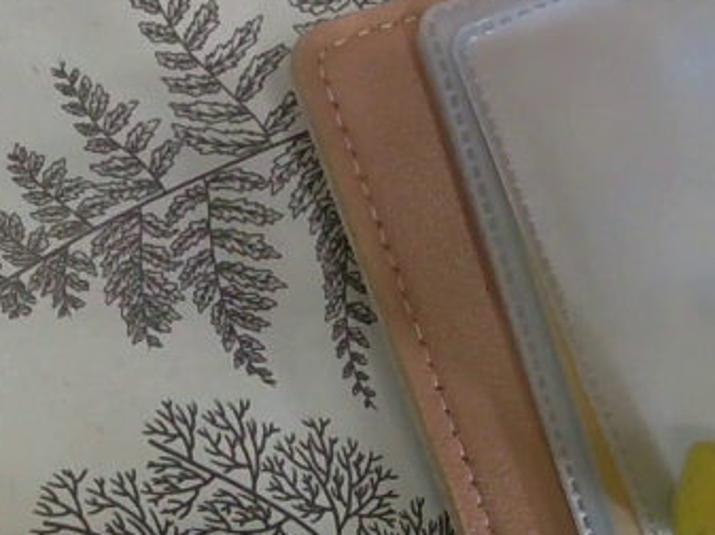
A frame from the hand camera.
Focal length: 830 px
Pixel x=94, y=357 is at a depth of 10.2 centimeters.
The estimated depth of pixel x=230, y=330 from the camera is 10.4 centimeters.
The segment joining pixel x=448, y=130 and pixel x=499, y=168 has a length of 0.8 centimeters.
